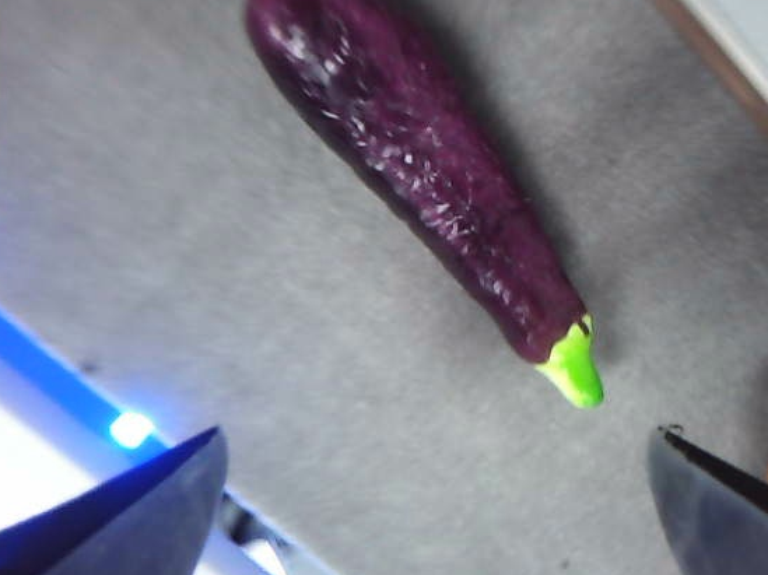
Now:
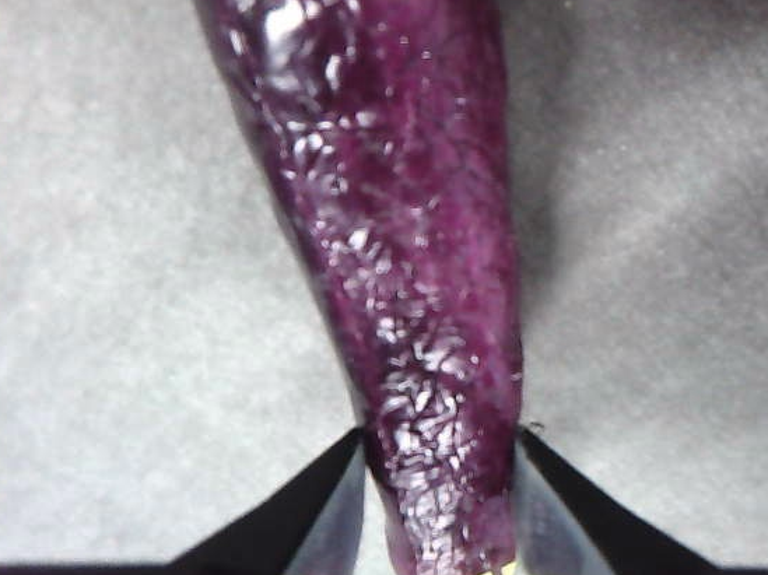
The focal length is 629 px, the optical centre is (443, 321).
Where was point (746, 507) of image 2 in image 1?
[658, 320]
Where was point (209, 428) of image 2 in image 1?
[302, 307]
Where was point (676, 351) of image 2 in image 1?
[590, 215]
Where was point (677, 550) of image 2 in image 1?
on the gripper
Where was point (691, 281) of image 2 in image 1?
[591, 168]
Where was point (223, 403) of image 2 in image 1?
[310, 288]
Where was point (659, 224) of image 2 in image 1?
[564, 134]
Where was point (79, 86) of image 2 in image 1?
[216, 93]
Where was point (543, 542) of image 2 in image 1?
on the gripper
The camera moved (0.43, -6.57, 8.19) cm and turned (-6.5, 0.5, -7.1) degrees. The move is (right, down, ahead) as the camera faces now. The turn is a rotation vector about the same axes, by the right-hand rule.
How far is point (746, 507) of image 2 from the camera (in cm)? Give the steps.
Same point in image 1: (658, 320)
Lens distortion: small
Without the rotation = (658, 320) rotated by (6.5, -0.5, 7.1) degrees = (656, 275)
Parallax in y = 275 − 507 = -232 px
Pixels from centre = 275 − 321 = -46 px
Depth = (focal length × move down − pixels from centre × move ahead) ÷ parallax = (629 × (-6.57) − (-46) × 8.19) ÷ (-232) = (-4132.53 − (-376.74)) ÷ (-232) = -3755.79 ÷ (-232) = 16.2 cm
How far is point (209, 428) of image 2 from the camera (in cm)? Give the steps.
Same point in image 1: (302, 307)
Lens distortion: small
Without the rotation = (302, 307) rotated by (6.5, -0.5, 7.1) degrees = (302, 217)
Parallax in y = 217 − 428 = -211 px
Pixels from centre = 217 − 321 = -104 px
Depth = (focal length × move down − pixels from centre × move ahead) ÷ parallax = (629 × (-6.57) − (-104) × 8.19) ÷ (-211) = (-4132.53 − (-851.76)) ÷ (-211) = -3280.77 ÷ (-211) = 15.5 cm
